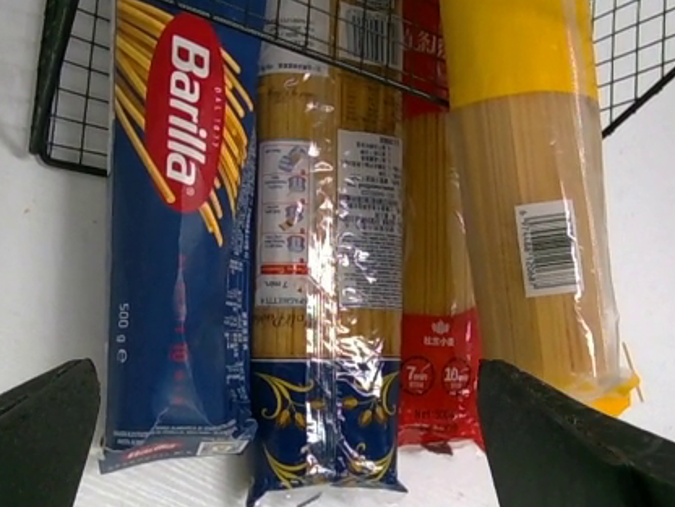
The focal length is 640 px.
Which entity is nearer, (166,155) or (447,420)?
(166,155)

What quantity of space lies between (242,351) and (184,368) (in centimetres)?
5.3

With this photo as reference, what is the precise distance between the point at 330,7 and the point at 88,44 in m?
0.116

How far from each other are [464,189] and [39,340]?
193 mm

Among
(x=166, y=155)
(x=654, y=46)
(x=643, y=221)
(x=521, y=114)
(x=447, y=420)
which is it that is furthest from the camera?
(x=654, y=46)

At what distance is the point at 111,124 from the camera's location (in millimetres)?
259

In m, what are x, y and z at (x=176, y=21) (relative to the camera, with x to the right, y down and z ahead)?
(-0.065, -0.092, 0.259)

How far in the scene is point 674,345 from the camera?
1.663ft

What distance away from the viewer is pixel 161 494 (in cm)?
27.9

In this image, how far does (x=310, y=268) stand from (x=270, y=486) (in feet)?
0.336

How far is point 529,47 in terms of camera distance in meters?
0.272

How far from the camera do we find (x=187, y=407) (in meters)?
0.237

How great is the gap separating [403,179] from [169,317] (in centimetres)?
15.0

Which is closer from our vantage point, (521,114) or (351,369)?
(521,114)

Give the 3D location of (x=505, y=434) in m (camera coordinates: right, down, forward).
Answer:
(0.034, 0.037, 0.129)

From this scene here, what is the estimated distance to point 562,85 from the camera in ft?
0.897

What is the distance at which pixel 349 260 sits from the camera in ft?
1.006

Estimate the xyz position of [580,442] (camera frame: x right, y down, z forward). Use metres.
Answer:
(0.036, 0.028, 0.094)

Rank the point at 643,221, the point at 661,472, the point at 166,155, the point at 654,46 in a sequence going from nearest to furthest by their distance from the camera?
the point at 661,472, the point at 166,155, the point at 643,221, the point at 654,46

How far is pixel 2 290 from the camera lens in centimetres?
25.5

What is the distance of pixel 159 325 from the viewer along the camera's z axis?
0.237 meters

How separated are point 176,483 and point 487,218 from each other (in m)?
0.183

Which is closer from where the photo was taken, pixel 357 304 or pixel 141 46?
pixel 141 46
